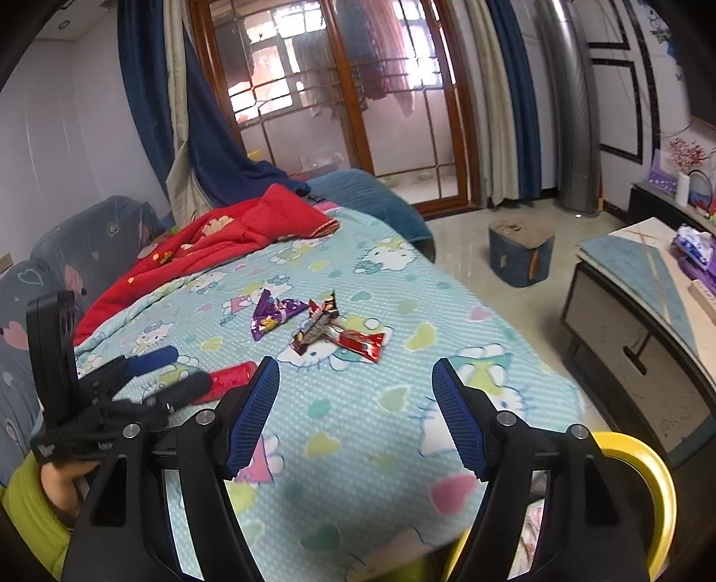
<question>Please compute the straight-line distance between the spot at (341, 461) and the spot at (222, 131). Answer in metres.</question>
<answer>1.653 m</answer>
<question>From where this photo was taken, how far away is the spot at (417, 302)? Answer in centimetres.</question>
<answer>32.5 cm</answer>
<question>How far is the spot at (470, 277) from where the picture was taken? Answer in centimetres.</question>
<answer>128.4 cm</answer>
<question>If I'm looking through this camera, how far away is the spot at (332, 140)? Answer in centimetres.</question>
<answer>164.5 cm</answer>
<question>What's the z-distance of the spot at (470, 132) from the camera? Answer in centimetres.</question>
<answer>166.9 cm</answer>
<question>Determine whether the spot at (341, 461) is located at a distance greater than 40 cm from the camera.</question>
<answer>nope</answer>
